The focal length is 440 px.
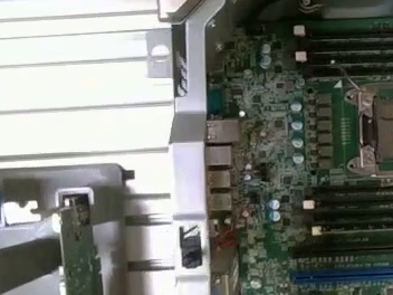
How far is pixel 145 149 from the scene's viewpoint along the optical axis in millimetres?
390

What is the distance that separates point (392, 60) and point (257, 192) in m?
0.152

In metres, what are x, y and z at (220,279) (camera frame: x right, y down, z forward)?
(0.013, 0.074, 0.243)

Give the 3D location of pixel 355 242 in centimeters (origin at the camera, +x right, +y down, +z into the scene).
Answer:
(12.8, 7.6, 33.6)

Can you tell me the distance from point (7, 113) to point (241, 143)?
209 mm

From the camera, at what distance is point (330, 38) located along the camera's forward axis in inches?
13.79

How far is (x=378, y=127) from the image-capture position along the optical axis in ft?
1.112

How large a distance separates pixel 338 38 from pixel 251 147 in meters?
0.112

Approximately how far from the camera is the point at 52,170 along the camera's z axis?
39.4 centimetres

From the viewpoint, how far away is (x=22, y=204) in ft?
1.236

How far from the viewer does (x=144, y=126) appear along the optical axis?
0.392 m

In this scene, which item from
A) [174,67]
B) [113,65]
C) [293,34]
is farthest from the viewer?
[113,65]

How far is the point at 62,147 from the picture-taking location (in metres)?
0.401

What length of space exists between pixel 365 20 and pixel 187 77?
0.649 feet

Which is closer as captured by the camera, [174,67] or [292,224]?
[174,67]

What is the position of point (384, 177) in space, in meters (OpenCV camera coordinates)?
(0.150, 0.023, 0.335)

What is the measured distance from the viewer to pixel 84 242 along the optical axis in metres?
0.336

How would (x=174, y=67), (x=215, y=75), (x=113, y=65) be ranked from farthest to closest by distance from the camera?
(x=113, y=65), (x=215, y=75), (x=174, y=67)

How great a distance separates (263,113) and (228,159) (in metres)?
0.054

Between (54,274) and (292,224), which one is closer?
(292,224)

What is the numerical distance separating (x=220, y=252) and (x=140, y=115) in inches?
5.87

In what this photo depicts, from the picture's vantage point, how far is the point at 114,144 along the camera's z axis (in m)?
0.395

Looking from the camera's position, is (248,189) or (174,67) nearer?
(174,67)
